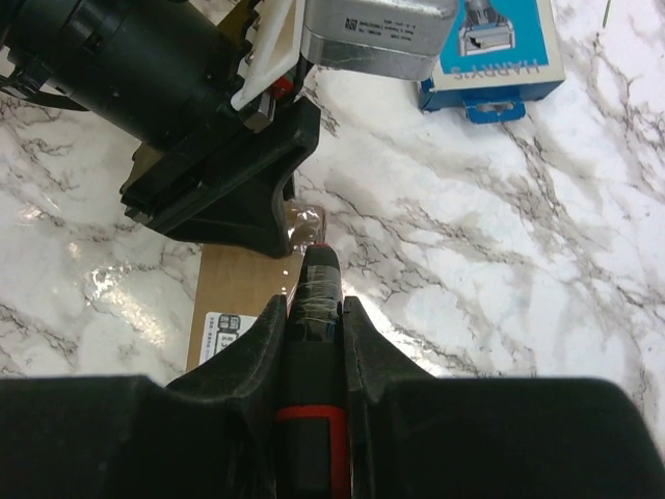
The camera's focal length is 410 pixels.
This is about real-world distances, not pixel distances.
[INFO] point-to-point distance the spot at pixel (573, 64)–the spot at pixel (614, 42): 5.0 centimeters
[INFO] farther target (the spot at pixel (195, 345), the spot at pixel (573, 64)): the spot at pixel (573, 64)
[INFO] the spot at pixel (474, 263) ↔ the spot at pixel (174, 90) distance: 27.5 centimeters
